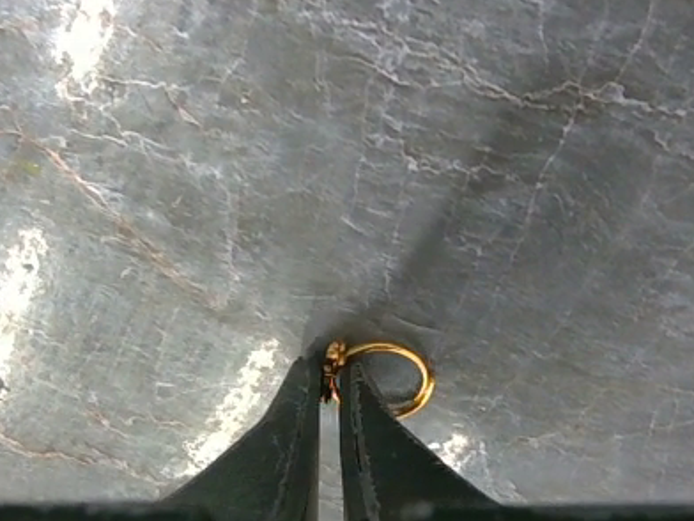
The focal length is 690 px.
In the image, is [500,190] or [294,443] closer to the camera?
[294,443]

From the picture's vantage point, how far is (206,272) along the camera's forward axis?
0.464ft

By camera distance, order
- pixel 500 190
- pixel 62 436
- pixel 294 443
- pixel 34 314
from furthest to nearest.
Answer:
pixel 62 436, pixel 34 314, pixel 500 190, pixel 294 443

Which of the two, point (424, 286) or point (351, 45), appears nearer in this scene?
point (351, 45)

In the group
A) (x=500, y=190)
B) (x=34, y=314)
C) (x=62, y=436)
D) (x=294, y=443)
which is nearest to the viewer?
(x=294, y=443)

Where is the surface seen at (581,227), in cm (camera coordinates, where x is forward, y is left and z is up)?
(12.6, -4.2, 0.6)

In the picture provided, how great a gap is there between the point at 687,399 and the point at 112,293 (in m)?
0.123

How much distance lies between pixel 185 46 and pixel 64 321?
71 mm

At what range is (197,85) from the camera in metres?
0.121

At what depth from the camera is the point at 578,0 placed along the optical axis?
106mm

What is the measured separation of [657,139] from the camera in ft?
0.379

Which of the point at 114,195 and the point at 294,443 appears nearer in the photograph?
the point at 294,443

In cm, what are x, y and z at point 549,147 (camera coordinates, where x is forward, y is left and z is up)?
(11.9, -3.4, 1.9)

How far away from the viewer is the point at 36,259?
14.5cm

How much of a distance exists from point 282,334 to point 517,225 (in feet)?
0.177

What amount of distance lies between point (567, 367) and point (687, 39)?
0.219 feet

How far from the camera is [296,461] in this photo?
92 millimetres

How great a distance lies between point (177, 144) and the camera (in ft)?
0.417

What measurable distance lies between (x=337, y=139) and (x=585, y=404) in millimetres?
78

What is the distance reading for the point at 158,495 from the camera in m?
0.182

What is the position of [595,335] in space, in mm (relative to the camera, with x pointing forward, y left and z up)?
(138, -50, -15)

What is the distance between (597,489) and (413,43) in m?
0.112

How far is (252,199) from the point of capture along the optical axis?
131 millimetres
